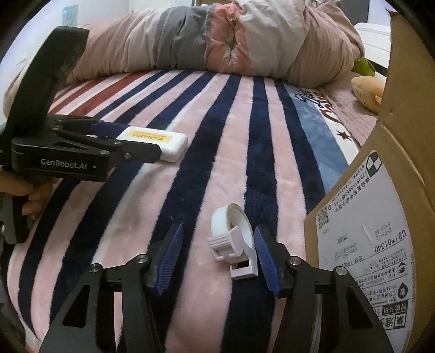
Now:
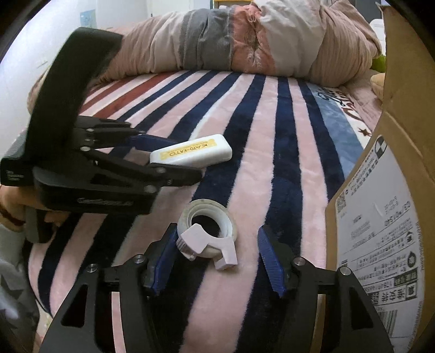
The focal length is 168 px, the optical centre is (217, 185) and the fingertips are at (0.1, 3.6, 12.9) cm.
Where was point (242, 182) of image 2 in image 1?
[212, 197]
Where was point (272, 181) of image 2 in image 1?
[245, 195]
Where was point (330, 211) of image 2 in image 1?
[310, 225]
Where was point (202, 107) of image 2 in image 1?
[171, 110]
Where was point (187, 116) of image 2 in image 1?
[156, 120]
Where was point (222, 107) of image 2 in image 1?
[193, 110]
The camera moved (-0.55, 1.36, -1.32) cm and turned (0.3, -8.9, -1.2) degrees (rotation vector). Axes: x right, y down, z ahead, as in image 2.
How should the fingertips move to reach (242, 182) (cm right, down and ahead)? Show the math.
In image 1: (212, 197)
Lens distortion: small
Corrected for the turn = (212, 197) rotated by (-0.3, 8.9, 1.2) degrees = (238, 198)
Disparity in y = 198 − 182 = 16 px
Pixels from centre = 198 − 185 = 13 px
Depth = (focal length × move down − pixels from centre × move ahead) / disparity = (168 × 1.36 − 13 × (-1.32)) / 16 = (228.48 − (-17.16)) / 16 = 245.64 / 16 = 15.4 cm
Right of the camera = (x − centre x) × depth / focal length = (242 − 217) × 15.4 / 168 = 2.3 cm
Down from the camera = (y − centre y) × depth / focal length = (182 − 185) × 15.4 / 168 = -0.3 cm
Offset = (right, down, depth) − fingertips = (2.3, -0.3, 15.4) − (0.1, 3.6, 12.9) = (2.2, -3.9, 2.5) cm
Is that point where the fingertips would close? no
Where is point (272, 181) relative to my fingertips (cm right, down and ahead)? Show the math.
In image 1: (245, 195)
Lens distortion: small
Corrected for the turn = (245, 195) rotated by (-0.3, 8.9, 1.2) degrees = (273, 197)
Disparity in y = 197 − 181 = 16 px
Pixels from centre = 197 − 185 = 12 px
Depth = (focal length × move down − pixels from centre × move ahead) / disparity = (168 × 1.36 − 12 × (-1.32)) / 16 = (228.48 − (-15.84)) / 16 = 244.32 / 16 = 15.3 cm
Right of the camera ≈ 5.2 cm
Down from the camera ≈ -0.3 cm
Offset = (right, down, depth) − fingertips = (5.2, -0.3, 15.3) − (0.1, 3.6, 12.9) = (5.1, -3.9, 2.4) cm
Is that point where the fingertips would close? no
